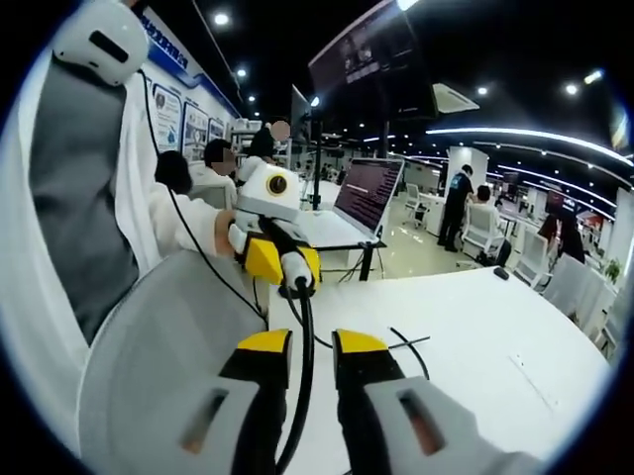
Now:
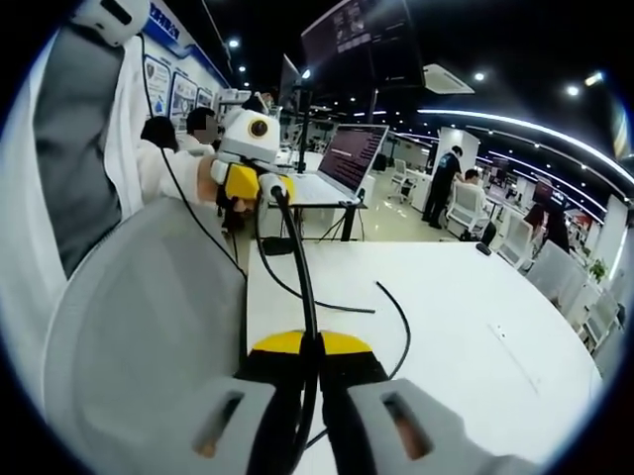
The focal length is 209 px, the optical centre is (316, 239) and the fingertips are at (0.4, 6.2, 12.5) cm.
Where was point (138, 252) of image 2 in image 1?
[158, 310]
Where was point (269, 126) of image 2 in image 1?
[289, 181]
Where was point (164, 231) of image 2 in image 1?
[183, 284]
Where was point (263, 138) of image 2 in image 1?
[282, 195]
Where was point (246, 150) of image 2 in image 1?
[265, 208]
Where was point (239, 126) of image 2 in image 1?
[256, 181]
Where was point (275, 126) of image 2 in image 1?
[295, 181]
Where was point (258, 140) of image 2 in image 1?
[277, 197]
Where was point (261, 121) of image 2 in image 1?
[279, 176]
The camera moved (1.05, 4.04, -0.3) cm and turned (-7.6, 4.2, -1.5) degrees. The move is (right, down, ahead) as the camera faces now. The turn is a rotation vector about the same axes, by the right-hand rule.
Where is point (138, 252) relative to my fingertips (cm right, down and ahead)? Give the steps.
In image 1: (158, 310)
Lens distortion: too large to triangulate
Depth ≈ 18.3 cm
Right of the camera ≈ -21.5 cm
Down from the camera ≈ 1.6 cm
From the fingertips = (right, down, depth) − fingertips = (-21.5, 1.6, 18.3) − (0.4, 6.2, 12.5) = (-21.9, -4.6, 5.8) cm
If I closed now, would that point be between the fingertips? no
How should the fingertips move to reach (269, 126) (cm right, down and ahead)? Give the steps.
In image 1: (289, 181)
Lens distortion: too large to triangulate
Depth ≈ 22.8 cm
Right of the camera ≈ -5.8 cm
Down from the camera ≈ -14.1 cm
From the fingertips = (right, down, depth) − fingertips = (-5.8, -14.1, 22.8) − (0.4, 6.2, 12.5) = (-6.2, -20.3, 10.3) cm
If I closed now, would that point be between the fingertips? no
